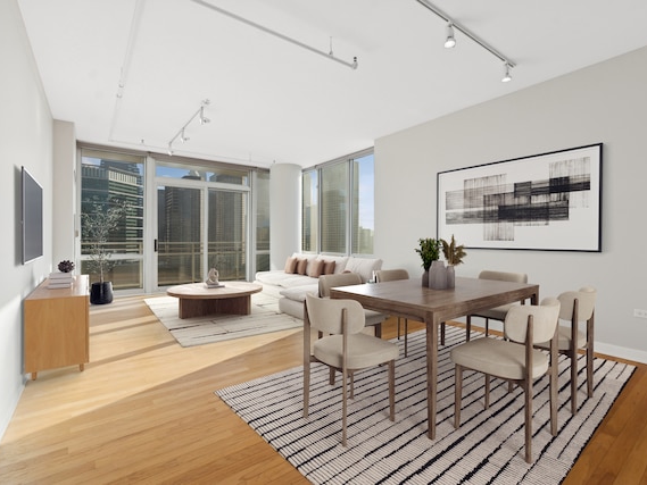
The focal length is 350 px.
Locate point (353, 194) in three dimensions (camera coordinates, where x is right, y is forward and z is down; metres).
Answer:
(0.61, 7.06, -0.96)

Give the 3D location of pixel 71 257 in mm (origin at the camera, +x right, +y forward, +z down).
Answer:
(-3866, 5528, 227)

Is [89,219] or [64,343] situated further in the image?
[89,219]

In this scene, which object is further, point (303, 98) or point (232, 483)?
point (303, 98)

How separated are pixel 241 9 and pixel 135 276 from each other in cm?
598

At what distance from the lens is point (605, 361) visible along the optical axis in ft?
10.4

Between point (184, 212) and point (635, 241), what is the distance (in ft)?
24.3

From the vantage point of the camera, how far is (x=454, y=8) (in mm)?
2626

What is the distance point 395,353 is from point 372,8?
2506mm

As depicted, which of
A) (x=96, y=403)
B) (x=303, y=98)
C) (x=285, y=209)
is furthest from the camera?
(x=285, y=209)

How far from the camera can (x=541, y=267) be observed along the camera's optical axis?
152 inches

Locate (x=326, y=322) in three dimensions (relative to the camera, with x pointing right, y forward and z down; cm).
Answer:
(2, 205, 46)

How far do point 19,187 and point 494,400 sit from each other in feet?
12.9

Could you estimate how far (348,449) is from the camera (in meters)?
1.93

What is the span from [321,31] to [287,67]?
2.31ft

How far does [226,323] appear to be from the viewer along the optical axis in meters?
4.68

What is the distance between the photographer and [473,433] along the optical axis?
6.76 feet

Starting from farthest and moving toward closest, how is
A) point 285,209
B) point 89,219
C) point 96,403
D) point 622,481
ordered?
point 285,209 > point 89,219 > point 96,403 > point 622,481

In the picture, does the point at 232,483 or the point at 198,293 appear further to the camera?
the point at 198,293

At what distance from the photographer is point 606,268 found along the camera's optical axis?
335cm

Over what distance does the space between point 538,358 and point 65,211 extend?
6248 mm

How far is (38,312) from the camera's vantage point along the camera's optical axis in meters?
2.95

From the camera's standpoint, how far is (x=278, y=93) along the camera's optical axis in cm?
420
